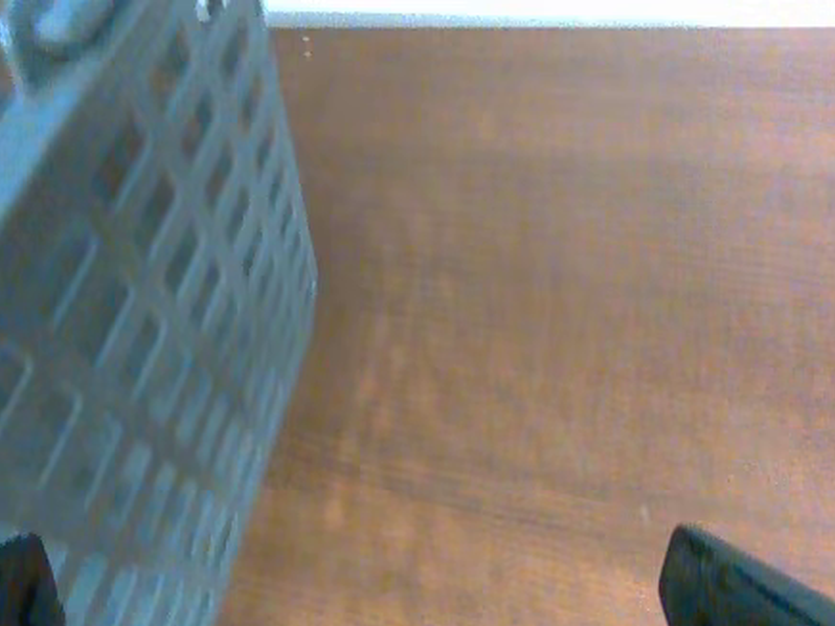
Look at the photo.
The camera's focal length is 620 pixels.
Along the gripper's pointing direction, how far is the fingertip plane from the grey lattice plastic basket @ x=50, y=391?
6 cm
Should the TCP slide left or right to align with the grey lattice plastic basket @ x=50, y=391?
left
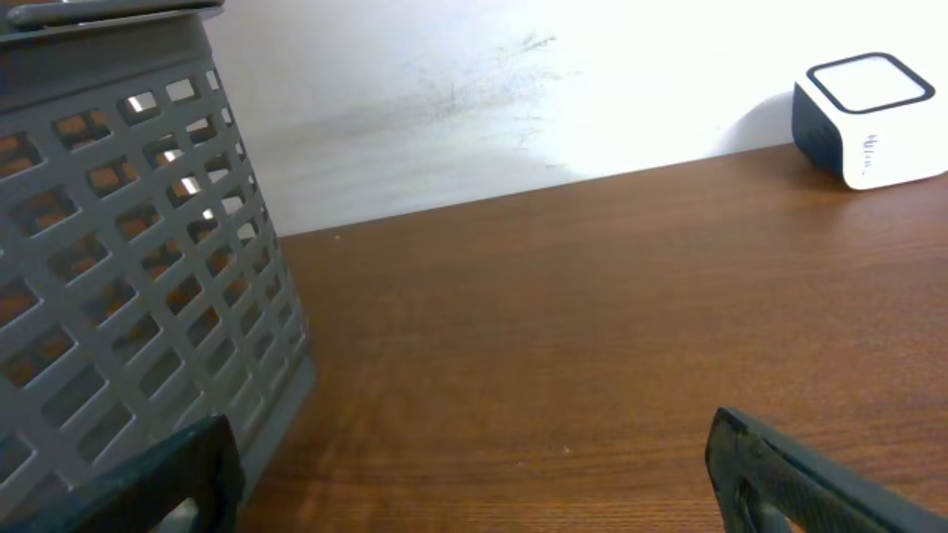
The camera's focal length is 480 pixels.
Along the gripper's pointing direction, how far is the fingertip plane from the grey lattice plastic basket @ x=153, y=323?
13 cm
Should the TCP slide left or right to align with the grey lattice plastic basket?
left
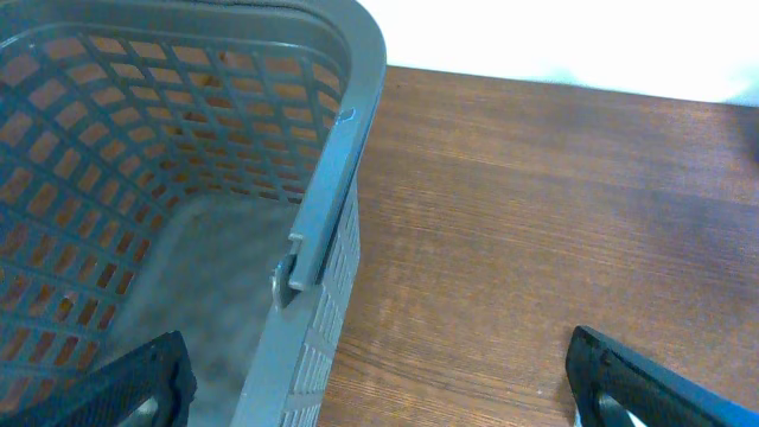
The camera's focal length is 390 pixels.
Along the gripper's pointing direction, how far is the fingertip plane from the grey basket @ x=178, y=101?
28 cm
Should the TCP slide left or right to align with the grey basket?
left
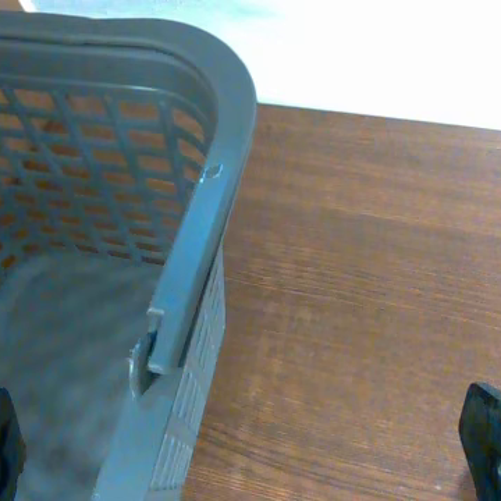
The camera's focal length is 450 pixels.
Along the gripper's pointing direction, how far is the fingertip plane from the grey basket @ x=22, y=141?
29 cm
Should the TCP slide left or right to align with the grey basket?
left
